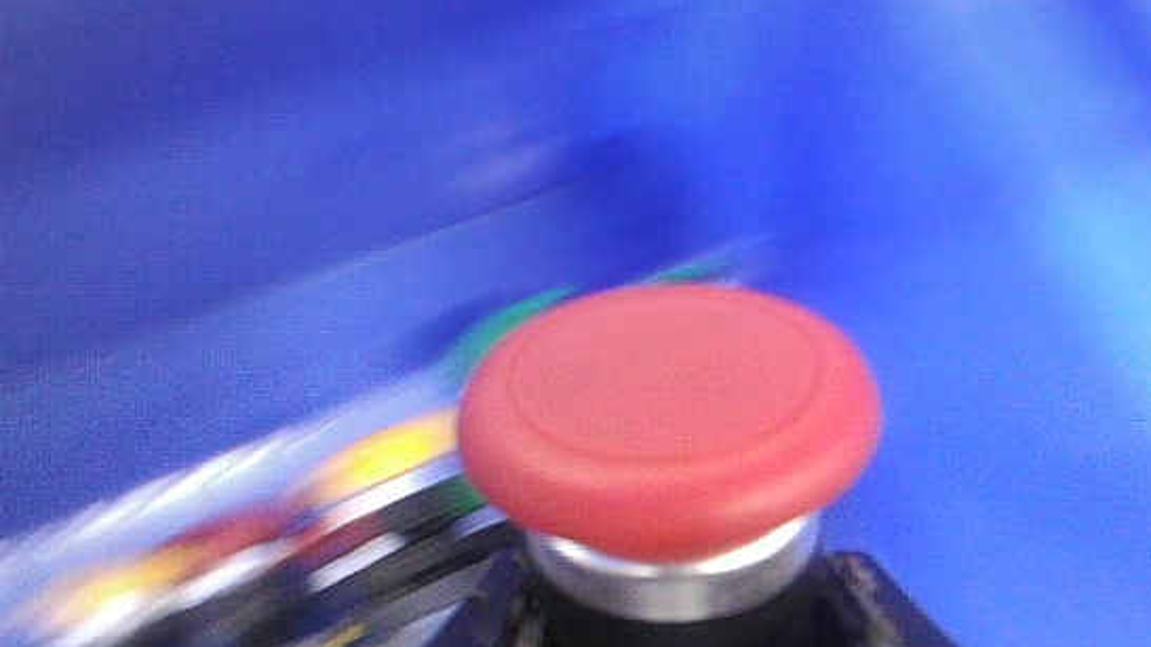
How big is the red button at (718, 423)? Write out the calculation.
Real size ≈ 3.8 cm
Edges: (460, 423), (878, 423)
Size in the image = 878 − 460 = 418 px
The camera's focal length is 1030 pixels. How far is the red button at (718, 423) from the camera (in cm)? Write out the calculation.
Depth = focal length × real size / size in the image = 1030 × 3.8 / 418 = 9.4 cm
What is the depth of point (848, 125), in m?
0.221
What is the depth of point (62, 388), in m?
0.303
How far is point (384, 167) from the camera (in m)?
0.298
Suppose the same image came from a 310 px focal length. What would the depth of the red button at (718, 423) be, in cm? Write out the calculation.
Depth = focal length × real size / size in the image = 310 × 3.8 / 418 = 2.8 cm
